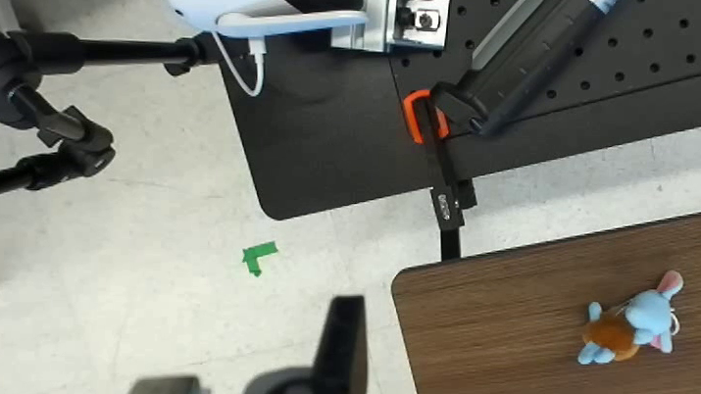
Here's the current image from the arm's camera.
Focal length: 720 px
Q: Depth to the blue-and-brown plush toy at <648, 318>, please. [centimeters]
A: 57.8 centimeters
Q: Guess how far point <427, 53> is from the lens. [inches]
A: 22.4 inches
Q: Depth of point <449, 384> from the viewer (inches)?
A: 26.8 inches
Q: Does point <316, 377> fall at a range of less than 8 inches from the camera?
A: Yep
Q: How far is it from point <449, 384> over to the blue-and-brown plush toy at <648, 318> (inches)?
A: 8.0 inches
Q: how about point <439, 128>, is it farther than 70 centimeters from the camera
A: Nope
